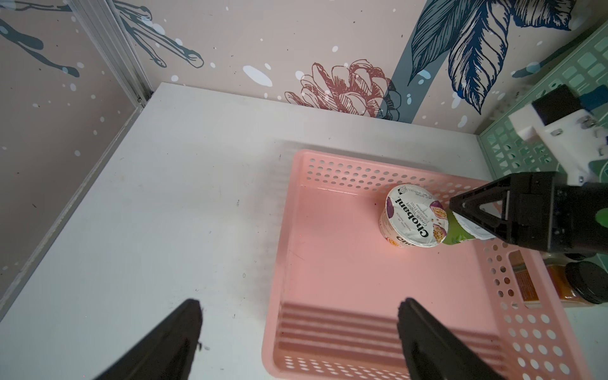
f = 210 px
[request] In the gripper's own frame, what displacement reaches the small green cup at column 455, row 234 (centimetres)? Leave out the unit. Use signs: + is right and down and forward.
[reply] [22.9, 11.4, 18.8]
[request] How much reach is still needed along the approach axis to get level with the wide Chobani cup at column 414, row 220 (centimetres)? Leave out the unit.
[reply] 19.3
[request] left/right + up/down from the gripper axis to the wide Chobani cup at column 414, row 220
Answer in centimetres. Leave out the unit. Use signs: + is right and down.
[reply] [16.6, 9.5]
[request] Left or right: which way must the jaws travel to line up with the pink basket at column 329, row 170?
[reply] right
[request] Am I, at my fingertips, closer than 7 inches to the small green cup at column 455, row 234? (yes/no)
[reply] no
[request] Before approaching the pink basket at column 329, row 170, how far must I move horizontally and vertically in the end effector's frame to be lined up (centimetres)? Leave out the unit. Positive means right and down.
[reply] [4.7, 4.8]
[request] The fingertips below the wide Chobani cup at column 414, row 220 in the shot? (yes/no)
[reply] yes
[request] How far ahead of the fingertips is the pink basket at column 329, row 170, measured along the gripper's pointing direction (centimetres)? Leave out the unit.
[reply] 25.6
